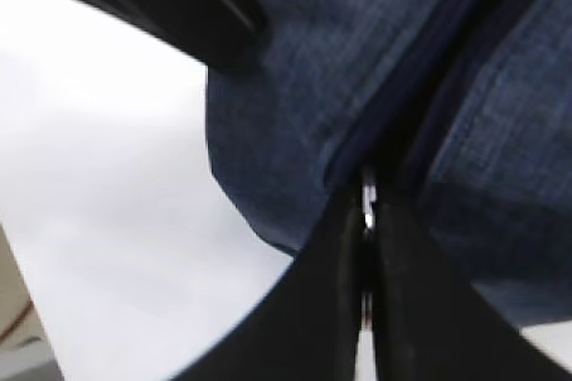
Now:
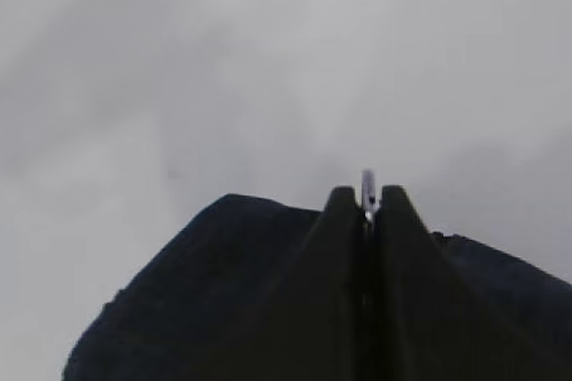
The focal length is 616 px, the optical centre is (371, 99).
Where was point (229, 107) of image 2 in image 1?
out of view
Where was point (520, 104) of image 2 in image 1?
out of view
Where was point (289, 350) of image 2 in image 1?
on the gripper
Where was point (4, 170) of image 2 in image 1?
out of view
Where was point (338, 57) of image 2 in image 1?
out of view
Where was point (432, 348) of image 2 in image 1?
on the gripper
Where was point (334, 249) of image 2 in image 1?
on the gripper
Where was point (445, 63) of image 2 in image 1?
out of view
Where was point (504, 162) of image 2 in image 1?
out of view
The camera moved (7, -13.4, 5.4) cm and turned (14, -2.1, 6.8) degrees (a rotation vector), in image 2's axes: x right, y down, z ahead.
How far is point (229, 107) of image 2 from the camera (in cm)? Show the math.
Match in image 1: out of view, so can't triangulate
Depth ≈ 42.7 cm
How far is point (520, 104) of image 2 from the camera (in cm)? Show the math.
Match in image 1: out of view, so can't triangulate
Depth ≈ 38.2 cm
